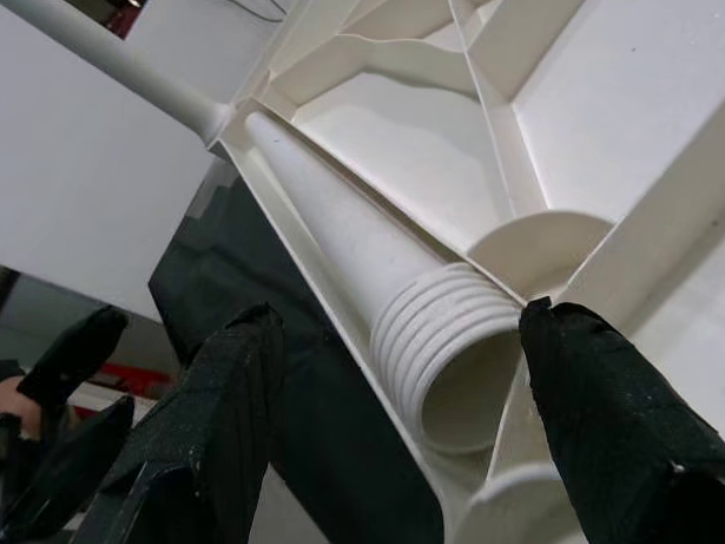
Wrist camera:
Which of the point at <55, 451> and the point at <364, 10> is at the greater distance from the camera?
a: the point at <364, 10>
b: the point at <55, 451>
a
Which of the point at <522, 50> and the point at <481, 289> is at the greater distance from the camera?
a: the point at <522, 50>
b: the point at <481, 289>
a
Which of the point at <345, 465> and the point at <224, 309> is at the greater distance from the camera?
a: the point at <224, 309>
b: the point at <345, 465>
a
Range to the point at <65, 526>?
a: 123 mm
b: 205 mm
b
